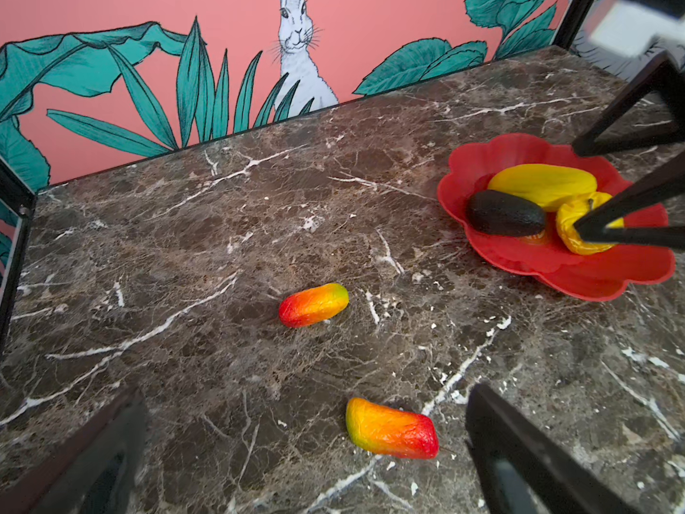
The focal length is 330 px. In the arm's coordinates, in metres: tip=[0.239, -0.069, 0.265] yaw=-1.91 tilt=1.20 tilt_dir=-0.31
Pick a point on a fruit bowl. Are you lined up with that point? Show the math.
Fruit bowl: at (594, 278)
Where the gripper would land if it went straight down: (322, 490)
Gap right in the image ≈ 0.314 m
Gap up in the image ≈ 0.170 m
Image right, in the arm's axes = (cos(yaw), sin(yaw)) = (cos(-1.91), sin(-1.91)) = (-0.333, -0.943)
Image up, in the arm's axes = (-sin(yaw), cos(yaw)) = (0.943, -0.333)
Move = gap right × image right + gap up × image up = 0.314 × (-0.333, -0.943) + 0.170 × (0.943, -0.333) = (0.056, -0.353) m
Target = tip + move = (0.239, -0.069) + (0.056, -0.353) = (0.295, -0.422) m
Length of the move = √(0.056² + (-0.353)²) = 0.357 m
Lined up (within 0.02 m)? 0.357 ≥ 0.02, so no
